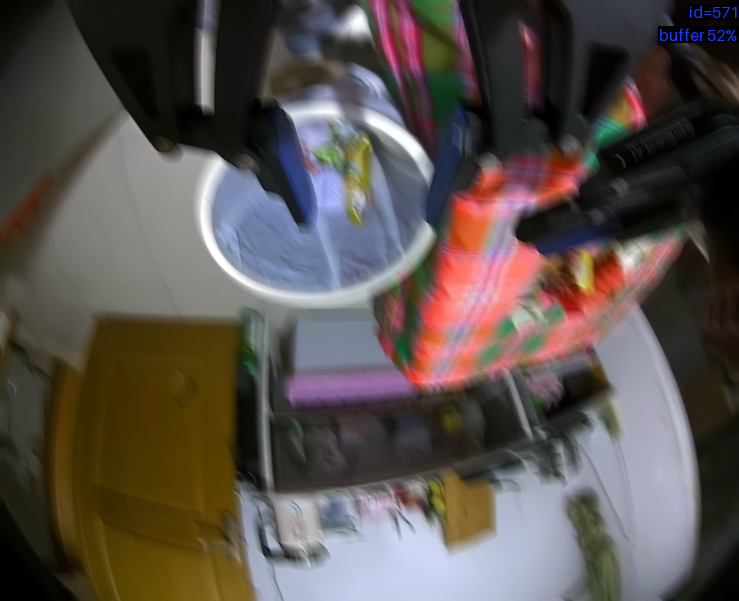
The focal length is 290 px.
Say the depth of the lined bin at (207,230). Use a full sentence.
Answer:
The distance from the camera to the lined bin at (207,230) is 243 millimetres.
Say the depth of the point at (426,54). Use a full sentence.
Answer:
The depth of the point at (426,54) is 170 millimetres.
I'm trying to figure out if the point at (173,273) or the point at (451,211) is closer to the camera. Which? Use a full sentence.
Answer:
Comparing how far the point at (173,273) and the point at (451,211) are from the camera, the nearer is the point at (451,211).
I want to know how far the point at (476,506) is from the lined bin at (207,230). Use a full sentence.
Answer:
The real-world distance between the point at (476,506) and the lined bin at (207,230) is approximately 1537 millimetres.
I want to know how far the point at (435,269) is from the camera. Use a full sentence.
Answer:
The estimated depth of the point at (435,269) from the camera is 317 millimetres.
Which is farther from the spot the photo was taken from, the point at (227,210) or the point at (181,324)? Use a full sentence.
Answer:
For the point at (227,210) versus the point at (181,324), the deeper object is the point at (181,324).
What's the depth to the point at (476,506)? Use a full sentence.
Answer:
Measured from the camera, the point at (476,506) is 1032 millimetres away.
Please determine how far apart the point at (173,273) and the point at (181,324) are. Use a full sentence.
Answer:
The distance of the point at (173,273) from the point at (181,324) is about 284 millimetres.
